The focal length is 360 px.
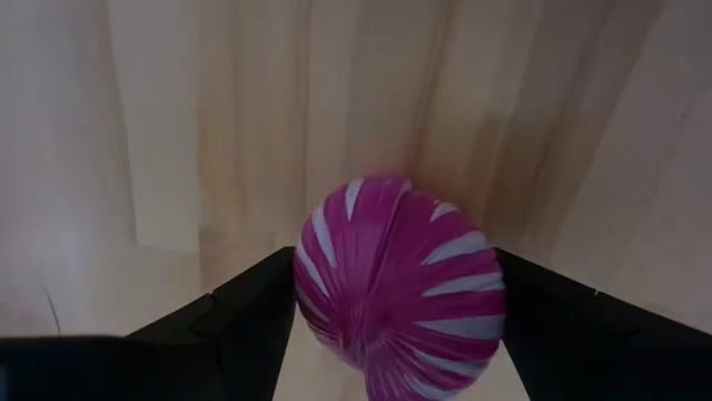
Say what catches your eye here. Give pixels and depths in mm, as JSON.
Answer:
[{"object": "purple striped produce", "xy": [397, 283], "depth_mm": 84}]

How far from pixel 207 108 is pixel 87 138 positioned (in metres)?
0.043

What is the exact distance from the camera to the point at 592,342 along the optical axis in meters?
0.063

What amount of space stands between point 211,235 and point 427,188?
0.074 m

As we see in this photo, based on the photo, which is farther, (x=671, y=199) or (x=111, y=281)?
(x=111, y=281)

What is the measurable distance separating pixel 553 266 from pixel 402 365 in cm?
6.6

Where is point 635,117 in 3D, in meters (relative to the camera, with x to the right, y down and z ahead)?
(0.077, -0.024, 0.098)

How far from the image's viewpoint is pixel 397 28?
95 mm

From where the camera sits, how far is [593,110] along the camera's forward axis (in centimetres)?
9.8

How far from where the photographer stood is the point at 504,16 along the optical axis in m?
0.092

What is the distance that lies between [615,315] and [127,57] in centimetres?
13.5

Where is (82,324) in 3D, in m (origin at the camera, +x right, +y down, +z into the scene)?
(-0.112, 0.049, 0.144)

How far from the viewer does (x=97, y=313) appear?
141 mm

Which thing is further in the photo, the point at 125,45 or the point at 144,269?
the point at 144,269

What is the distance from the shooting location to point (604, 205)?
108 millimetres

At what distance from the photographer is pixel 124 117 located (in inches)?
4.33

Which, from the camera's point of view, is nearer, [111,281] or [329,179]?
[329,179]

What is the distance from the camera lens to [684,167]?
0.335 feet
